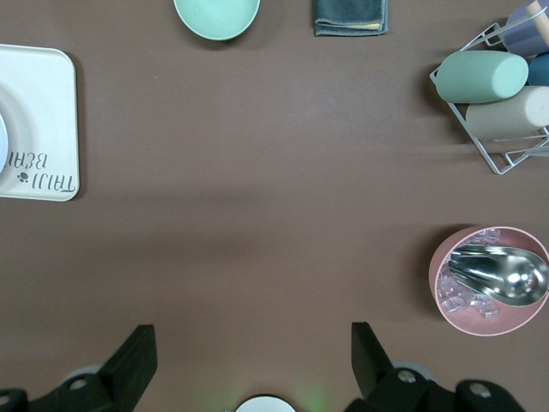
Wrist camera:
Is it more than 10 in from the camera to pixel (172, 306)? yep
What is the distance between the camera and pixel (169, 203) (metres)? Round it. Pixel (169, 203) sits about 0.62 m away.
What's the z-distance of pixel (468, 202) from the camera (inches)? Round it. 24 in or so.
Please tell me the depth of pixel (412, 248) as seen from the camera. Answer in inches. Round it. Roughly 25 in from the viewpoint.
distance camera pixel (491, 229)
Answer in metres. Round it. I'd estimate 0.55 m.
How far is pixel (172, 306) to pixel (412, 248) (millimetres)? Straight line: 486 mm.
